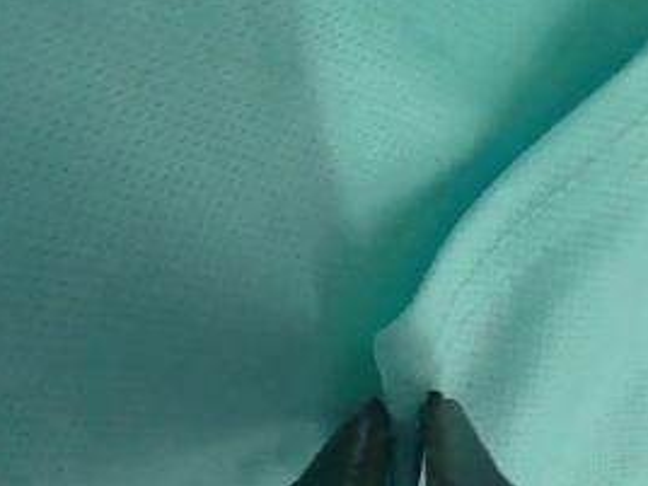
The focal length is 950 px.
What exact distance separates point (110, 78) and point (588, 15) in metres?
0.08

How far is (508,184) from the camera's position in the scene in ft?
0.48

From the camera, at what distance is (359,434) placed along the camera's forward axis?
0.417 feet

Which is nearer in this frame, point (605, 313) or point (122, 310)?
point (122, 310)

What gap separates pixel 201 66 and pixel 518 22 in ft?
0.18

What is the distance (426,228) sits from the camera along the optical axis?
14.9cm

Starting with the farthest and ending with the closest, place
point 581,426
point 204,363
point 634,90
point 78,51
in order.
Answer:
point 581,426
point 634,90
point 204,363
point 78,51

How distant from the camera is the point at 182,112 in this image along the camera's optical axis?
120 millimetres

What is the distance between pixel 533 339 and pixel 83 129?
87 millimetres

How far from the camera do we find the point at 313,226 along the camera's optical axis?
138mm

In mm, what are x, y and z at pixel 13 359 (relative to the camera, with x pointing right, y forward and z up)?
(-37, 116, -14)

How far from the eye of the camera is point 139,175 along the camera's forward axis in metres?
0.12

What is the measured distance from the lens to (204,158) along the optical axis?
124 mm

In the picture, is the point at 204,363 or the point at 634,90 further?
the point at 634,90

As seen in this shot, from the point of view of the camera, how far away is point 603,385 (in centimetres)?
18.4

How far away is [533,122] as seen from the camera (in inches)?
6.14

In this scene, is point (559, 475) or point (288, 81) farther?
point (559, 475)

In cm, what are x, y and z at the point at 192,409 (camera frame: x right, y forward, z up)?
(-1.8, 13.5, -2.4)

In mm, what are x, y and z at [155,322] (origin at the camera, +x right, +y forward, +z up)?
(-22, 127, -11)

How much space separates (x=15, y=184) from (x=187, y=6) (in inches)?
1.14

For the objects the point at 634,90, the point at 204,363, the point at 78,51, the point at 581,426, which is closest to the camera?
the point at 78,51

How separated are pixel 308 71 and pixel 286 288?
0.03m

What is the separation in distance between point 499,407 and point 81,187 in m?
0.09
